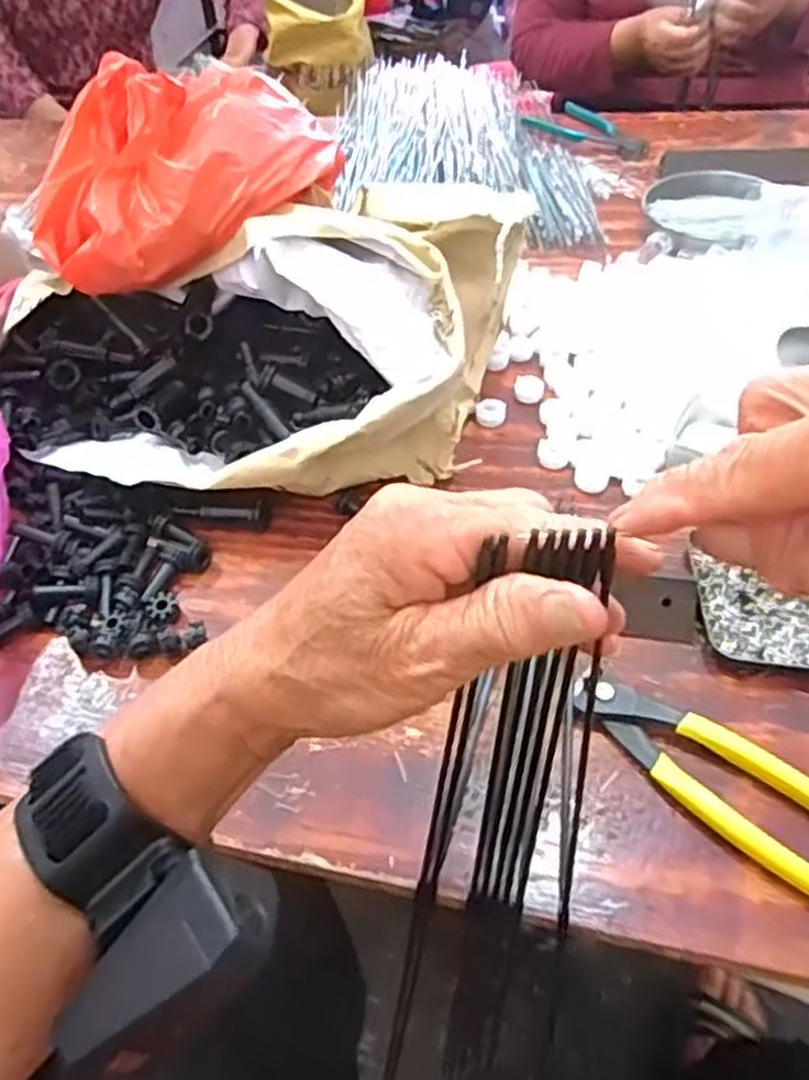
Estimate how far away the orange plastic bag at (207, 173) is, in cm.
60.0
